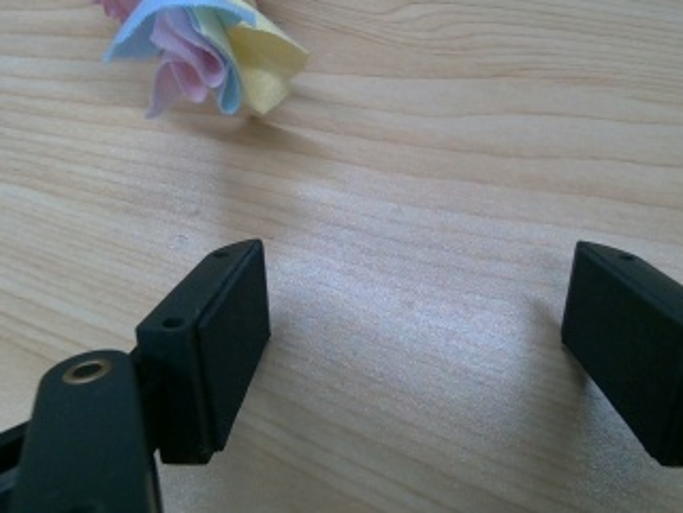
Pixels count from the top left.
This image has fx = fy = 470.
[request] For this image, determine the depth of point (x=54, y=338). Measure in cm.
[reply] 10.8cm from the camera.
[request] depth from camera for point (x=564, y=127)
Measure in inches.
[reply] Maybe 5.1in.
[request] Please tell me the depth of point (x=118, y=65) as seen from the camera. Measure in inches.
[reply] Estimated at 6.0in.
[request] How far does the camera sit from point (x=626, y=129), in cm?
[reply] The camera is 12.7cm from point (x=626, y=129).
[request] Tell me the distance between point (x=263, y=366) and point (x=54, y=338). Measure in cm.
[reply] Around 4.8cm, point to point.
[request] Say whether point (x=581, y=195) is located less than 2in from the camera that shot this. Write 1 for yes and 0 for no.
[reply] 0
